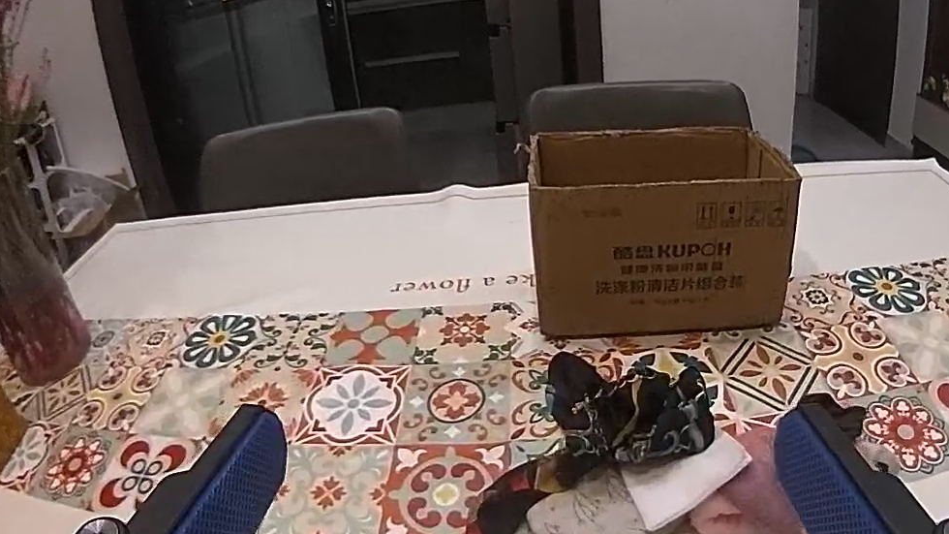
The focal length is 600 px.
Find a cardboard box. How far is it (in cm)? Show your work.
Location: (668, 230)
Edges: (532, 236), (794, 226)
Span in pixels = √((794 - 532)² + (236 - 226)²) = 262 px
Actual span ≈ 22.6 cm
Depth = focal length × actual span / span in pixels = 600 × 22.6 / 262 = 51.8 cm
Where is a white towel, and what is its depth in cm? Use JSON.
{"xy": [668, 487], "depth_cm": 35.1}
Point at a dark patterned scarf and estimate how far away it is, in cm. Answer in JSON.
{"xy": [652, 413], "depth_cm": 37.9}
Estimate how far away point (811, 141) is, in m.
2.92
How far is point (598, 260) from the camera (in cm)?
50.3
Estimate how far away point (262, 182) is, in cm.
89.8
